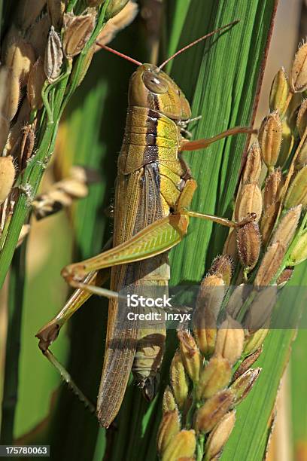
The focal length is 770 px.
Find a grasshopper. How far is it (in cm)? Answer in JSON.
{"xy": [139, 230], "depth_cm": 10.8}
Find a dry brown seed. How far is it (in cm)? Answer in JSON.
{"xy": [179, 380], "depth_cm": 7.6}
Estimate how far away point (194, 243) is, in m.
0.097
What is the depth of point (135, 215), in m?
0.108
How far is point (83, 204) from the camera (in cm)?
10.7
